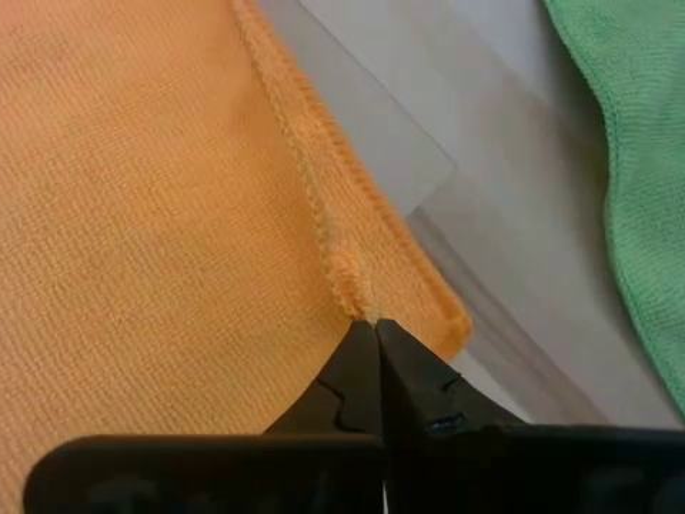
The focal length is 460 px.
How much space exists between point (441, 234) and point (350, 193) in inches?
1.33

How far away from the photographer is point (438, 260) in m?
0.153

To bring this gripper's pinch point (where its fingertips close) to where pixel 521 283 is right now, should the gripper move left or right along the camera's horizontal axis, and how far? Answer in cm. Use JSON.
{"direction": "right", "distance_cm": 5.4}

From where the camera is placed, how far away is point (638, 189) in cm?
16.1

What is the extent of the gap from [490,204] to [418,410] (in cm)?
10.8

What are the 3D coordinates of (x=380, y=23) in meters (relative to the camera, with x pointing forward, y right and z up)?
(0.164, 0.013, 0.082)

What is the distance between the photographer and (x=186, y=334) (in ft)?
0.422

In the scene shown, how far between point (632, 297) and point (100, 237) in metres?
0.170

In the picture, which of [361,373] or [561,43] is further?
[561,43]

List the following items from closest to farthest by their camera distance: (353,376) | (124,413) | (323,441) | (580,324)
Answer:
(323,441)
(353,376)
(124,413)
(580,324)

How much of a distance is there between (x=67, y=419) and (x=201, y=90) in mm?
102

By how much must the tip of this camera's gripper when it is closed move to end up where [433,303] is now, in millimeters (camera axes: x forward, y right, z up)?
(35, 22, 5)

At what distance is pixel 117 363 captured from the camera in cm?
12.3

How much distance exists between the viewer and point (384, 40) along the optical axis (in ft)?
0.535

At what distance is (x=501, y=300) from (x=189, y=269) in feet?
0.328

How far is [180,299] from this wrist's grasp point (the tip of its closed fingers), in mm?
56

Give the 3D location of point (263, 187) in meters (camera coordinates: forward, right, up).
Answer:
(0.142, -0.025, 0.021)

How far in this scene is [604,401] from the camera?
0.157m

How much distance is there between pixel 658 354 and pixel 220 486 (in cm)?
17.0

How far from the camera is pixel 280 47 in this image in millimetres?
150

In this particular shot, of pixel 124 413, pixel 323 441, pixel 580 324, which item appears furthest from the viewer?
pixel 580 324

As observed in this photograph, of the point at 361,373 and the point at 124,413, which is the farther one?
the point at 124,413

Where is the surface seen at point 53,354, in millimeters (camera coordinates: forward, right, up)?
(120, -77, -26)

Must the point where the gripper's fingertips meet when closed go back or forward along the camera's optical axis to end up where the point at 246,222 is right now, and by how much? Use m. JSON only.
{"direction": "forward", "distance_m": 0.029}

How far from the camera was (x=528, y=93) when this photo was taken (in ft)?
0.564

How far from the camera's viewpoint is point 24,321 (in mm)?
120

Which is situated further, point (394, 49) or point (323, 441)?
point (394, 49)
